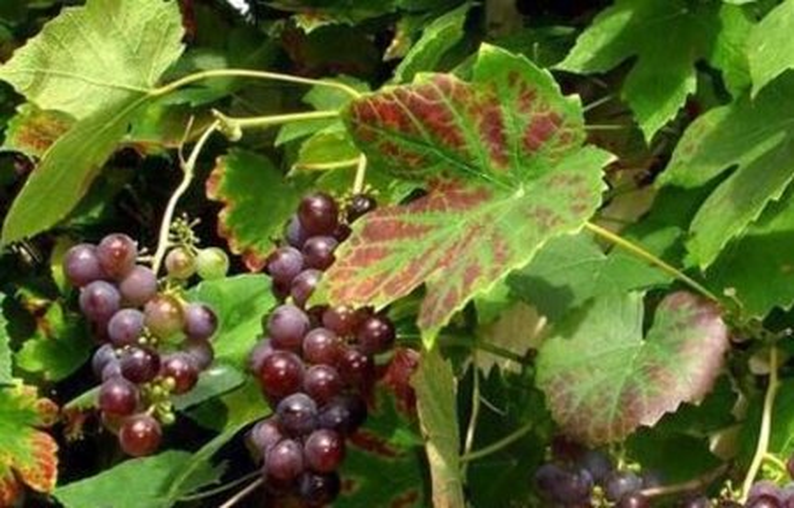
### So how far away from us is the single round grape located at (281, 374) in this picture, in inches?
37.2 in

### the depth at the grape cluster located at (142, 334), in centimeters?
97.0 cm

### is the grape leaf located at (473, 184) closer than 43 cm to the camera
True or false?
false

